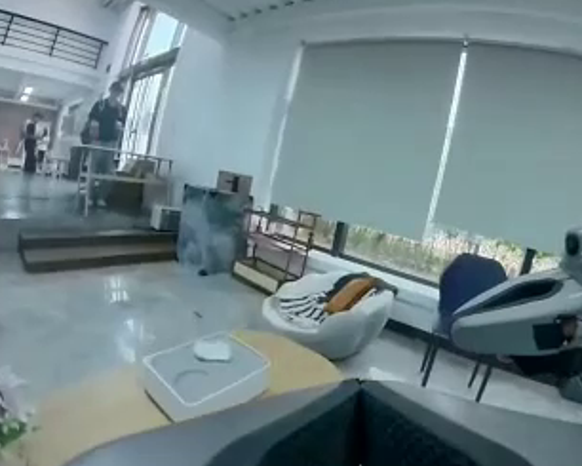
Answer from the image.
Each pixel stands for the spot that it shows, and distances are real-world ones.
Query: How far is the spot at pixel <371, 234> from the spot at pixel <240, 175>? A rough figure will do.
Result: 1.6 m
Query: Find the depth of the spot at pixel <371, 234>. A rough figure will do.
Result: 2.7 m
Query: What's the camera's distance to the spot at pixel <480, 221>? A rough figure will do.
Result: 2.0 m
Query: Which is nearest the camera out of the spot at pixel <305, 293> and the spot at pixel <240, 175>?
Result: the spot at pixel <305, 293>
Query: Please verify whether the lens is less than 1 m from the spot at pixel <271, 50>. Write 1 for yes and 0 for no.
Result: 0
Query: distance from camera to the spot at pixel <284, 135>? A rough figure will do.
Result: 3.2 m
